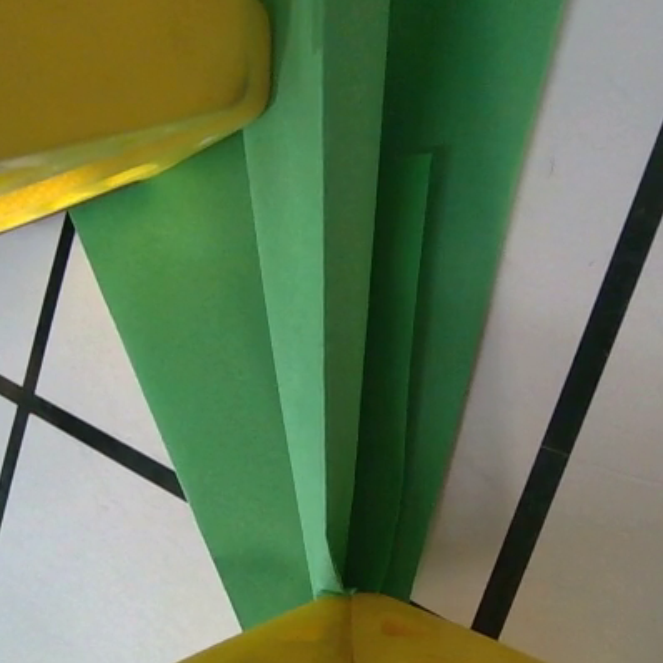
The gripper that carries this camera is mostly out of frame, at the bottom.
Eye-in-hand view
As shown by the wrist cam, the gripper reaches the green paper located at x=167, y=240 in aim by moving up.
To line the gripper up with the green paper located at x=167, y=240, it needs to move 1.2 in to the left.
The gripper's remaining advance to be level with the green paper located at x=167, y=240 is 1.8 in.
